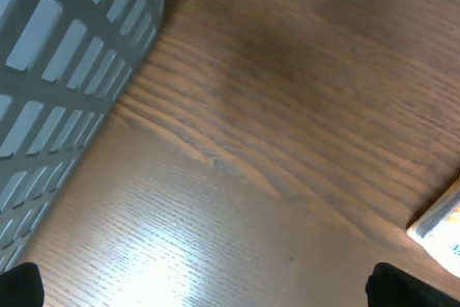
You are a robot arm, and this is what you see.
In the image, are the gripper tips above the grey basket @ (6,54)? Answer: nope
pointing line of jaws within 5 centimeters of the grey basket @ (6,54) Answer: nope
